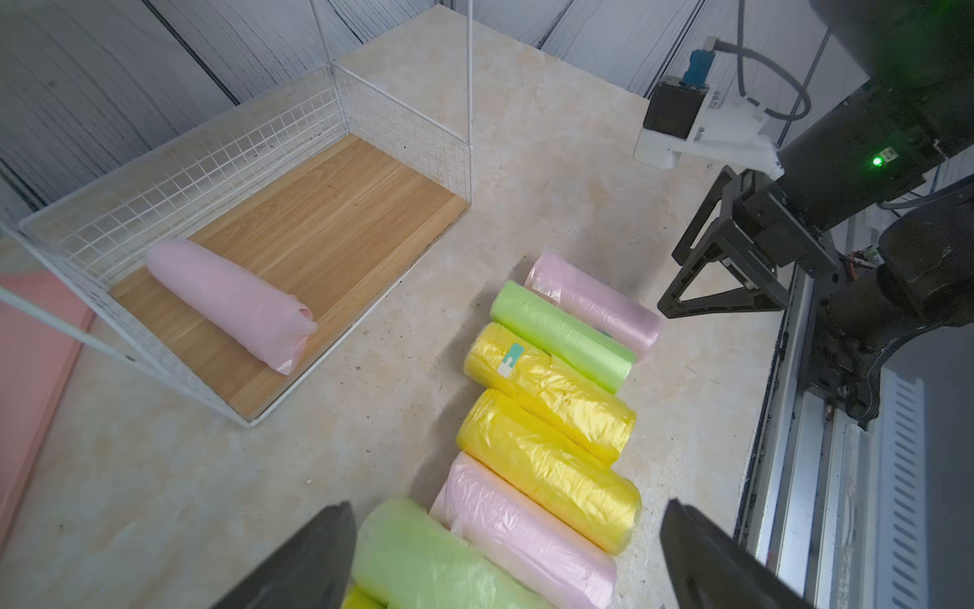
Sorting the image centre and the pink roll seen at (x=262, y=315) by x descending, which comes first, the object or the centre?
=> the centre
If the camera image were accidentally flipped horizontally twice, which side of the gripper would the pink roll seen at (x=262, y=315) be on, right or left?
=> left
